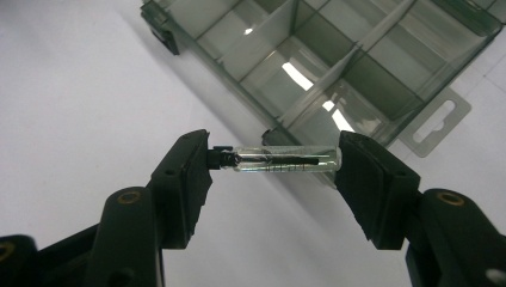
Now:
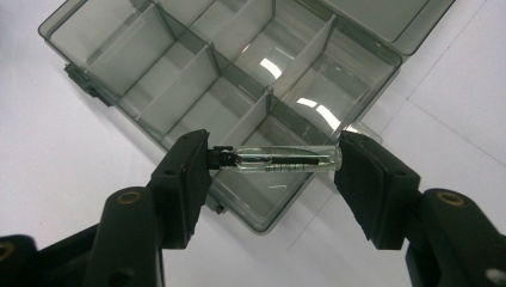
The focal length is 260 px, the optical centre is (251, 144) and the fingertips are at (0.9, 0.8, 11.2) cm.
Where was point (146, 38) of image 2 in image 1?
out of view
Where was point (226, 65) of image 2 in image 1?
[301, 23]
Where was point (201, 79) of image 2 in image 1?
[274, 35]
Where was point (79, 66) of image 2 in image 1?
[159, 3]
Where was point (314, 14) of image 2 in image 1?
out of view
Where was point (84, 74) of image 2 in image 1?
[163, 13]
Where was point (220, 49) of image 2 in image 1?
[300, 4]
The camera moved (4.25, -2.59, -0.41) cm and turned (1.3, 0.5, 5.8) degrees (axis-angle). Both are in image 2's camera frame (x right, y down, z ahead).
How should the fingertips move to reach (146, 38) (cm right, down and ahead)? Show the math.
Same point in image 1: out of view, so can't triangulate
Estimated depth ≈ 17.8 cm
Right of the camera = (x − centre x) × depth / focal length = (146 − 251) × 17.8 / 260 = -7.2 cm
Down from the camera = (y − centre y) × depth / focal length = (38 − 144) × 17.8 / 260 = -7.3 cm
From the fingertips = (right, down, depth) − fingertips = (-7.2, -7.3, 17.8) − (0.9, 0.8, 11.2) = (-8.1, -8.1, 6.6) cm
Between the fingers? no
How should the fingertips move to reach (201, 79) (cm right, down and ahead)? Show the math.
Same point in image 1: (274, 35)
Lens distortion: small
Without the rotation = (274, 35) rotated by (-1.3, -0.5, -5.8) degrees = (261, 40)
Shift in x = 261 − 201 = 60 px
Pixels from centre = 261 − 251 = 10 px
Depth = (focal length × move right − pixels from centre × move ahead) / shift = (260 × 4.25 − 10 × (-0.41)) / 60 = (1105 − (-4.1)) / 60 = 1109.1 / 60 = 18.5 cm
Right of the camera = (x − centre x) × depth / focal length = (201 − 251) × 18.5 / 260 = -3.6 cm
Down from the camera = (y − centre y) × depth / focal length = (79 − 144) × 18.5 / 260 = -4.6 cm
From the fingertips = (right, down, depth) − fingertips = (-3.6, -4.6, 18.5) − (0.9, 0.8, 11.2) = (-4.5, -5.4, 7.3) cm
Between the fingers? no
